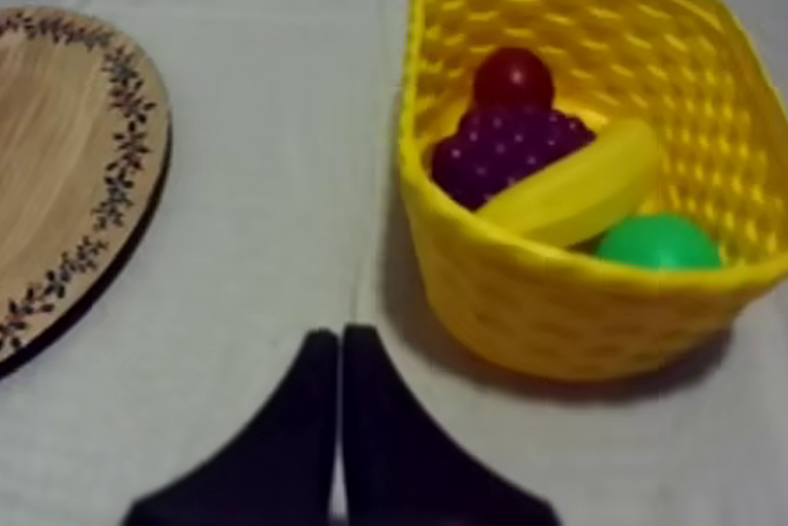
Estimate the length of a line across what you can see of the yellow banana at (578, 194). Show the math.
Physical size ~ 3.7 cm
Opposite edges: (556, 162), (603, 228)
Size in the image = sqrt((603 - 556)**2 + (228 - 162)**2) = 81 px
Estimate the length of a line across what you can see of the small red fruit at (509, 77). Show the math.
Physical size ~ 4.2 cm
Opposite edges: (475, 77), (551, 77)
Size in the image = 551 - 475 = 76 px
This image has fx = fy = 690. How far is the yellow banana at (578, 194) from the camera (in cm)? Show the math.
Depth = focal length * physical size / size in the image = 690 * 3.7 / 81 = 31.5 cm
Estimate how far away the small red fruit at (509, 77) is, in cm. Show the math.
Depth = focal length * physical size / size in the image = 690 * 4.2 / 76 = 38.1 cm
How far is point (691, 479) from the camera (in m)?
0.257
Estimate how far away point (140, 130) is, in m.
0.357
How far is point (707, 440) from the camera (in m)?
0.270
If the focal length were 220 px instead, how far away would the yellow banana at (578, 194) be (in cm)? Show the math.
Depth = focal length * physical size / size in the image = 220 * 3.7 / 81 = 10.0 cm
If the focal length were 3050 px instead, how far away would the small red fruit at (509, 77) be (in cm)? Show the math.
Depth = focal length * physical size / size in the image = 3050 * 4.2 / 76 = 168.6 cm
